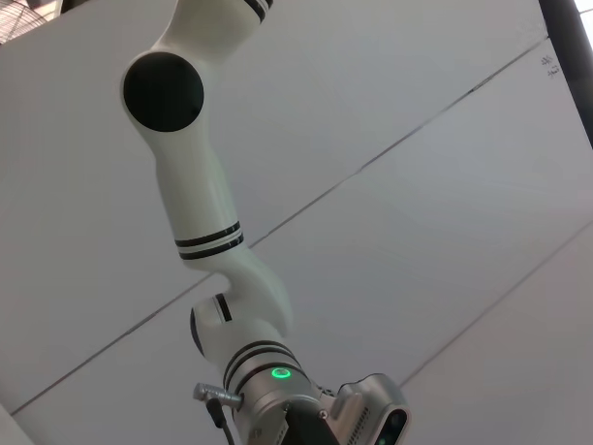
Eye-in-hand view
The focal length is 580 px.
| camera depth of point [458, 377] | 0.950 m |
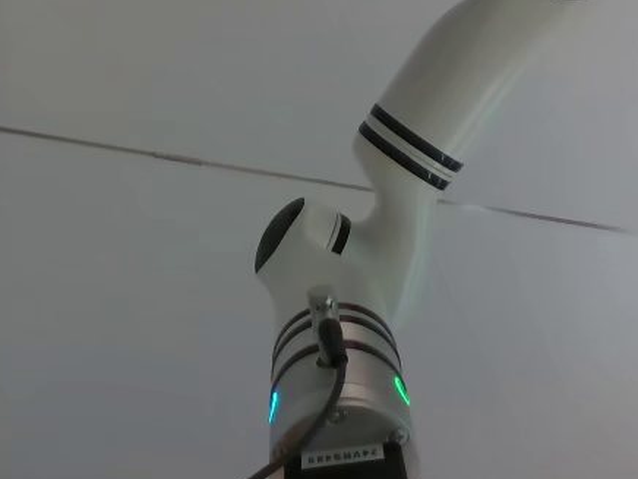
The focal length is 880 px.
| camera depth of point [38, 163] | 0.778 m |
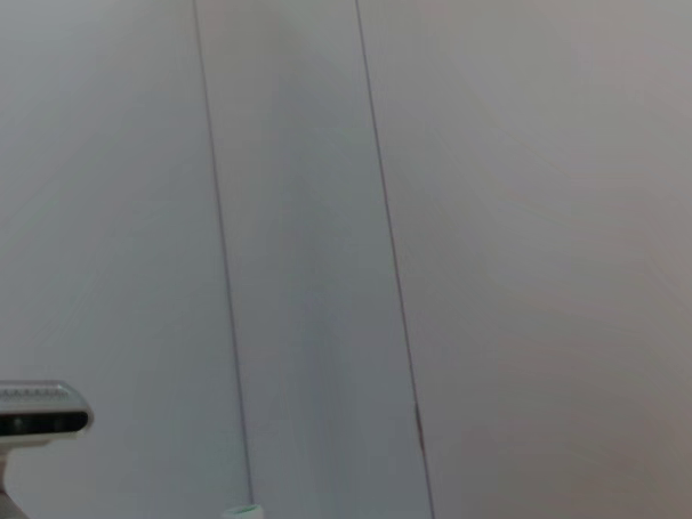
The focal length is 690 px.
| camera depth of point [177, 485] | 0.994 m |
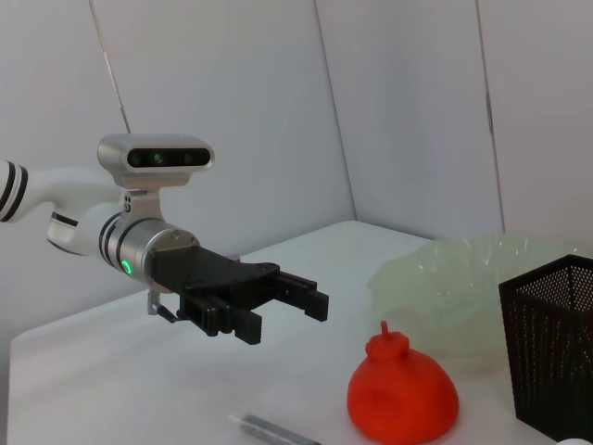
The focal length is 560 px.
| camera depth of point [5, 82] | 0.786 m |
